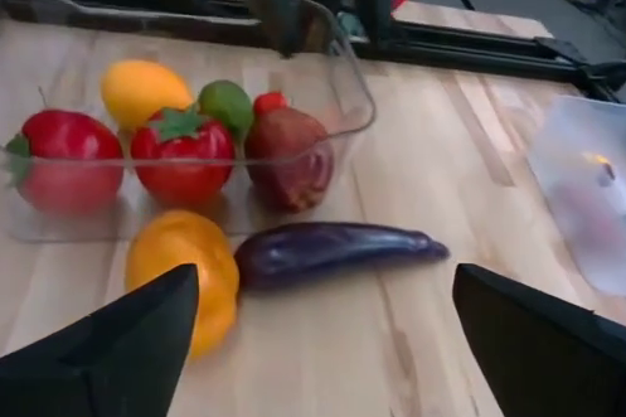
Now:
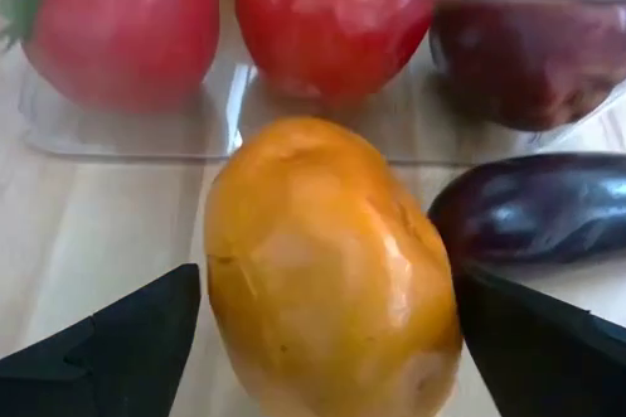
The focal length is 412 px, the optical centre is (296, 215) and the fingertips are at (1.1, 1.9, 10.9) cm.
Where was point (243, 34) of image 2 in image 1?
[137, 174]
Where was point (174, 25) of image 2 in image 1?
[99, 176]
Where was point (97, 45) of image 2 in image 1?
[60, 187]
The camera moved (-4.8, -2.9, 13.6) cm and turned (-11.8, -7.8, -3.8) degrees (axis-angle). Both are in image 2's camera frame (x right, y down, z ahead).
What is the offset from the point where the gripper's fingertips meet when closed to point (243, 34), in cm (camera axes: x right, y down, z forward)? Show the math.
In image 1: (137, 174)
Lens distortion: small
Corrected for the turn = (137, 174) rotated by (11.8, 7.8, 3.8) degrees = (199, 80)
Shift in y = 80 - 34 = 46 px
Pixels from centre = 80 - 215 = -135 px
Depth = (focal length * move down - pixels from centre * move ahead) / shift = (412 * (-2.9) - (-135) * 13.6) / 46 = (-1194.8 - (-1836)) / 46 = 641.2 / 46 = 13.9 cm
Right of the camera = (x - centre x) * depth / focal length = (243 - 296) * 13.9 / 412 = -1.8 cm
Down from the camera = (y - centre y) * depth / focal length = (34 - 215) * 13.9 / 412 = -6.1 cm
Offset = (right, down, depth) - fingertips = (-1.8, -6.1, 13.9) - (1.1, 1.9, 10.9) = (-2.9, -8.0, 3.0) cm
Would closing now pinch that exact spot? no
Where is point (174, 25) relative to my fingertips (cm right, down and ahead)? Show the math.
In image 1: (99, 176)
Lens distortion: small
Corrected for the turn = (99, 176) rotated by (11.8, 7.8, 3.8) degrees = (163, 81)
Shift in y = 81 - 25 = 56 px
Pixels from centre = 81 - 215 = -134 px
Depth = (focal length * move down - pixels from centre * move ahead) / shift = (412 * (-2.9) - (-134) * 13.6) / 56 = (-1194.8 - (-1822.4)) / 56 = 627.6 / 56 = 11.2 cm
Right of the camera = (x - centre x) * depth / focal length = (174 - 296) * 11.2 / 412 = -3.3 cm
Down from the camera = (y - centre y) * depth / focal length = (25 - 215) * 11.2 / 412 = -5.2 cm
Offset = (right, down, depth) - fingertips = (-3.3, -5.2, 11.2) - (1.1, 1.9, 10.9) = (-4.4, -7.1, 0.3) cm
Would closing now pinch that exact spot? no
